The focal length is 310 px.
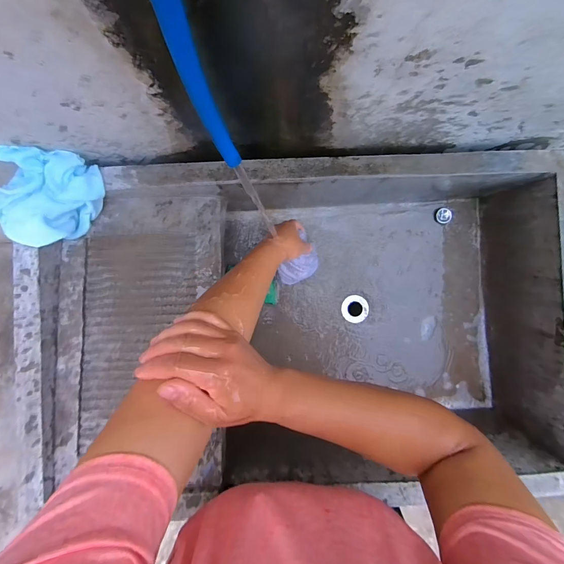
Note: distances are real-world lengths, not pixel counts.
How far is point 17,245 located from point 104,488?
0.426 metres

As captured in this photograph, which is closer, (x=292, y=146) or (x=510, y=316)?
(x=292, y=146)

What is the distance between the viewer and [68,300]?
0.531 meters

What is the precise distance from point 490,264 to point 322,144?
0.446 metres

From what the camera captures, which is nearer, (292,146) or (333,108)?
(333,108)

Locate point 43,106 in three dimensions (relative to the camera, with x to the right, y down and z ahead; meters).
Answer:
(-0.255, -0.191, 0.328)

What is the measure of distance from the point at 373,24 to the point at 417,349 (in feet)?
2.012

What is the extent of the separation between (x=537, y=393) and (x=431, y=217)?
1.233 ft

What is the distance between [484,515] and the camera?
256 millimetres

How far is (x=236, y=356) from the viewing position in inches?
11.96

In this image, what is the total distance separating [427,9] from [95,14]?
24.4 cm

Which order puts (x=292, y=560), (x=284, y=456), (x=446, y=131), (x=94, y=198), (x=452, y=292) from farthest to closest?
(x=452, y=292) > (x=284, y=456) > (x=94, y=198) > (x=446, y=131) > (x=292, y=560)

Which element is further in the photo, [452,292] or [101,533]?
[452,292]

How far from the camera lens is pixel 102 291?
0.538 m

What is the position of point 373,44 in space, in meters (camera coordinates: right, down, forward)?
(0.080, -0.207, 0.244)

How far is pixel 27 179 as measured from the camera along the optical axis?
44.8cm

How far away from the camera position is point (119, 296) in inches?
21.09

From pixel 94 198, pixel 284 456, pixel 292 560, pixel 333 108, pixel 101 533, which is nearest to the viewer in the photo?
pixel 101 533

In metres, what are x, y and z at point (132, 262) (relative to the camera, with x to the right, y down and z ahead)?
(-0.248, -0.038, 0.532)

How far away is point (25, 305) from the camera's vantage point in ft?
1.609

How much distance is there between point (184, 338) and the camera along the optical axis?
0.302 m

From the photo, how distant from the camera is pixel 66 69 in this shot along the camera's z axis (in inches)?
10.66

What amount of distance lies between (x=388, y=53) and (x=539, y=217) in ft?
1.410
